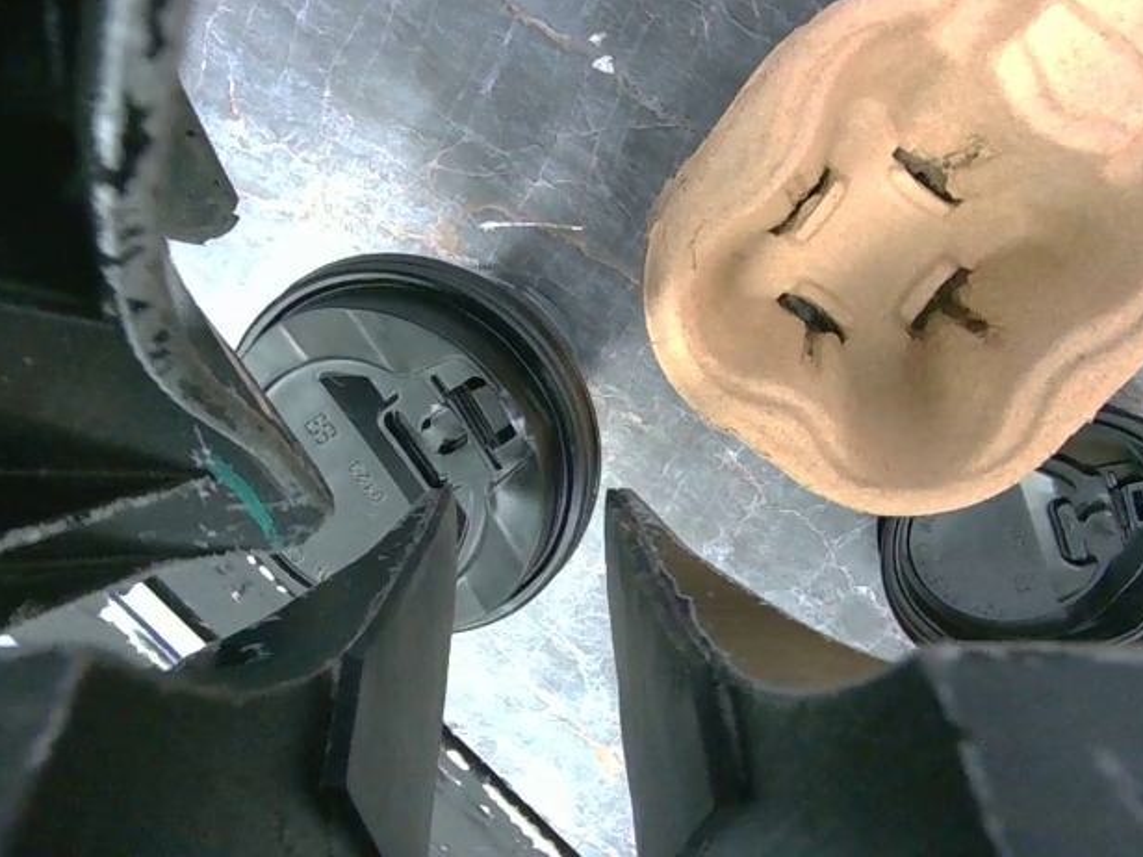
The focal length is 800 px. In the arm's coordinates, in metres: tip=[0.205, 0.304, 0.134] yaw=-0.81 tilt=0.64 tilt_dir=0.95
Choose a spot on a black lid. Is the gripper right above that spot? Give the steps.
Black lid: pixel (1090, 555)
Going straight down, the gripper lands at: (541, 476)
Error right in the picture ~ 0.158 m
Error up in the picture ~ -0.050 m
Picture right, in the arm's axes = (cos(yaw), sin(yaw)) = (cos(-0.81), sin(-0.81)) = (0.689, -0.724)
Picture up, in the arm's axes = (-sin(yaw), cos(yaw)) = (0.724, 0.689)
Move = error right * picture right + error up * picture up = 0.158 * (0.689, -0.724) + (-0.050) * (0.724, 0.689) = (0.073, -0.149) m
New position = tip + move = (0.205, 0.304) + (0.073, -0.149) = (0.278, 0.155) m
Length of the move = sqrt(0.073**2 + (-0.149)**2) = 0.166 m
Lined up (within 0.02 m)? 0.166 >= 0.02, so no
